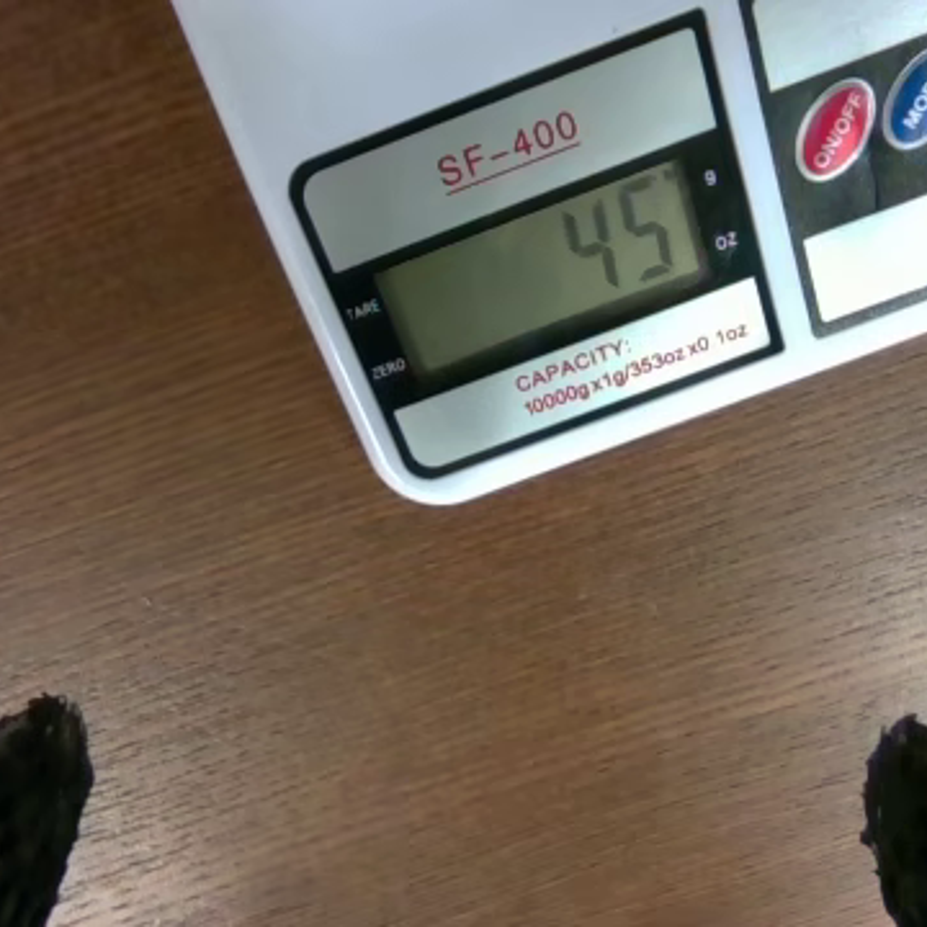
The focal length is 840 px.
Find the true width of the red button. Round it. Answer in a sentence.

From the image, the width of the red button is estimated at 1 cm.

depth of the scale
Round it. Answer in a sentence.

From where the picture was taken, the scale is about 14 cm away.

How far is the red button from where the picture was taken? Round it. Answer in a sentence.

The red button is at a depth of 13 cm.

